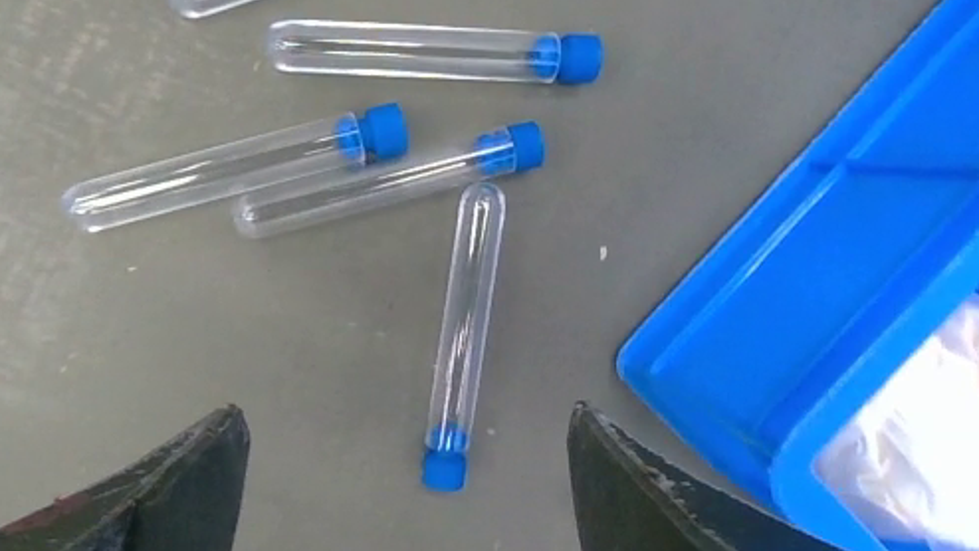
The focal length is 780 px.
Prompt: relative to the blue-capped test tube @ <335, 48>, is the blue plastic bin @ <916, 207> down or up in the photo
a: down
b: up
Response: a

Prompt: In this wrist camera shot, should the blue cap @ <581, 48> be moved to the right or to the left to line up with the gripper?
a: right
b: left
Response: b

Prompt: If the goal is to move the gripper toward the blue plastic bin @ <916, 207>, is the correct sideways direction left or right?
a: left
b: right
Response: b

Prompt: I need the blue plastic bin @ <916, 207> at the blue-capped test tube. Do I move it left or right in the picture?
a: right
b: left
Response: b

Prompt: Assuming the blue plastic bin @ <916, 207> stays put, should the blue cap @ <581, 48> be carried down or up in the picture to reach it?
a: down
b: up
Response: a

